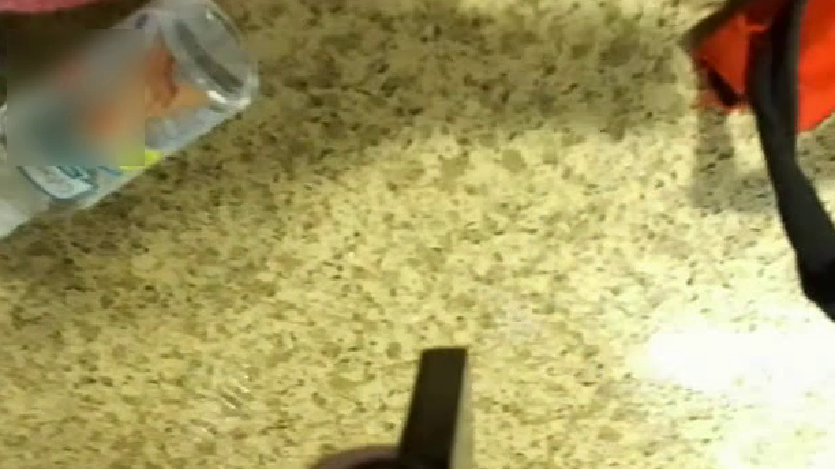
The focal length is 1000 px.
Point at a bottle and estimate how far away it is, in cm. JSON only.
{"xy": [156, 83], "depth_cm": 25.4}
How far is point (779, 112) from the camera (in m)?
0.264
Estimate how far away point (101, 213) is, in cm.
31.8
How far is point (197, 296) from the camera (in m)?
0.341
